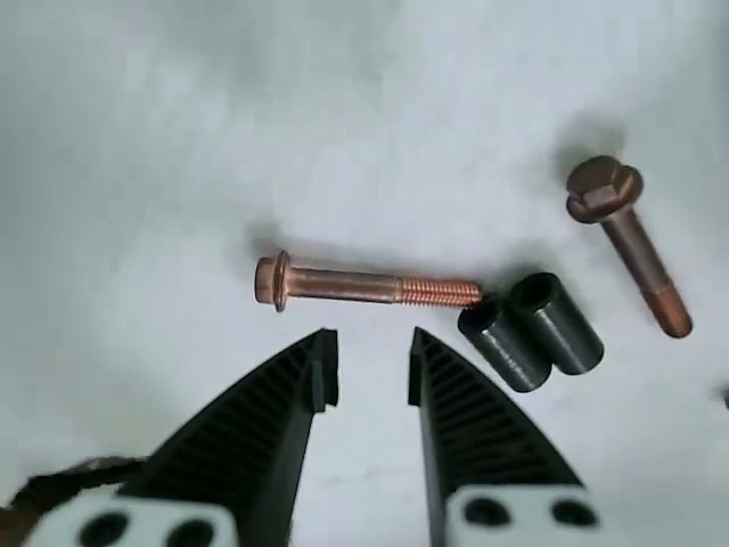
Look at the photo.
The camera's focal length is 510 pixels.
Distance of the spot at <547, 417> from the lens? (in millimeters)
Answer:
The spot at <547, 417> sits about 206 mm away.
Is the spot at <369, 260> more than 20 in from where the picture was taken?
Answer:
No
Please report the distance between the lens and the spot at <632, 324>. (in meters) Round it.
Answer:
Approximately 0.18 m.
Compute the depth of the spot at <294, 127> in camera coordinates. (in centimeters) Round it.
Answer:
Approximately 15 cm.
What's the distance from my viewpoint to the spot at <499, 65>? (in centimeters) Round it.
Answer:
Depth: 14 cm.
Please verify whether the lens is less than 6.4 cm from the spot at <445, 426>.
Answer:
No
